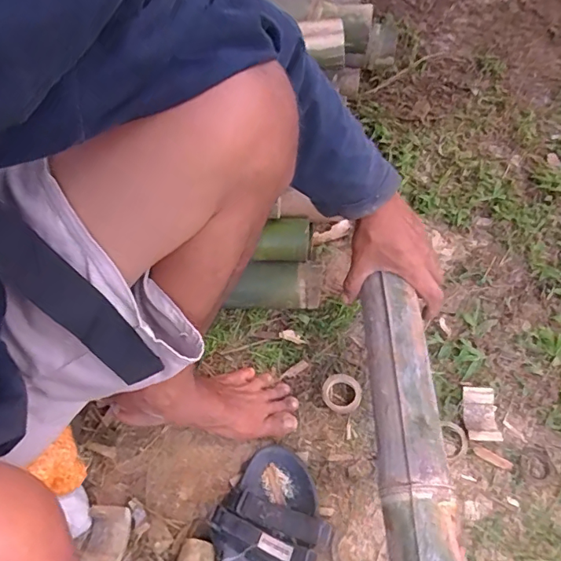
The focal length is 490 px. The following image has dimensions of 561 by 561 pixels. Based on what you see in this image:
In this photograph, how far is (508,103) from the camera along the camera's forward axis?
3.105ft

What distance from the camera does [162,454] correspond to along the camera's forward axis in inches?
26.28

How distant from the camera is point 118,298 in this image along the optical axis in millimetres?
368

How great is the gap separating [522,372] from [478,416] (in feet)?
0.333

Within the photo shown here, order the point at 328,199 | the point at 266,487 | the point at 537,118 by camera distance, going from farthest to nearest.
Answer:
1. the point at 537,118
2. the point at 266,487
3. the point at 328,199

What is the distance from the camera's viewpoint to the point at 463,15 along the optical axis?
110.9 cm

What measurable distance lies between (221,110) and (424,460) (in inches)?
13.71

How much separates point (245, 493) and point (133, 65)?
1.696ft

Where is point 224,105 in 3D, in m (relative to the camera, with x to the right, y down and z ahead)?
(-0.033, -0.102, 0.285)

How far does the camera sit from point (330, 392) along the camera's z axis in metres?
0.701

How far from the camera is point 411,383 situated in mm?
496

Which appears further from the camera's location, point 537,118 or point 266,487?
point 537,118

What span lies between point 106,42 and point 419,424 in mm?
402

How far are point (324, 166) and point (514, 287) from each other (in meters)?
0.451

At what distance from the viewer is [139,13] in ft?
0.822

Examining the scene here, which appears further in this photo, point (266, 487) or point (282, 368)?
point (282, 368)

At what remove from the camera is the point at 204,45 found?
0.280 meters

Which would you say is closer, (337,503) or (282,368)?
(337,503)

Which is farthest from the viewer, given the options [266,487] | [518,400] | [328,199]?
[518,400]

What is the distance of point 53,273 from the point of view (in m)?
0.322

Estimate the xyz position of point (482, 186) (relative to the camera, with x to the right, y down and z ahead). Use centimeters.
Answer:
(35.7, -16.6, 86.8)

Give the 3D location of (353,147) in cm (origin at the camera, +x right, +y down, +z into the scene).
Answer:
(7.3, -13.4, 49.2)

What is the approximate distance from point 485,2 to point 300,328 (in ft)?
3.053
